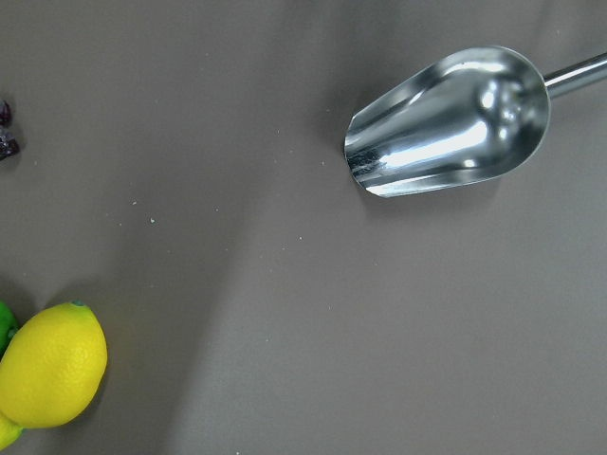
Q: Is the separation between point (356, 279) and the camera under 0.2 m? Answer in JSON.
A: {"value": false}
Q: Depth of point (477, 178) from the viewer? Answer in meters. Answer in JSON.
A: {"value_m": 0.331}
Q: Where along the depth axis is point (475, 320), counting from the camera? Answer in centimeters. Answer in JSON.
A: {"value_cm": 35.5}
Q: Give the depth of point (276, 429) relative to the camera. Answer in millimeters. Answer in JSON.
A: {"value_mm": 350}
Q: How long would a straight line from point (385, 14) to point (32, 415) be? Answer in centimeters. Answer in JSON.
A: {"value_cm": 38.7}
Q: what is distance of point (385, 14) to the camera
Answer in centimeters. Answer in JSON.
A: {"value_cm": 34.9}
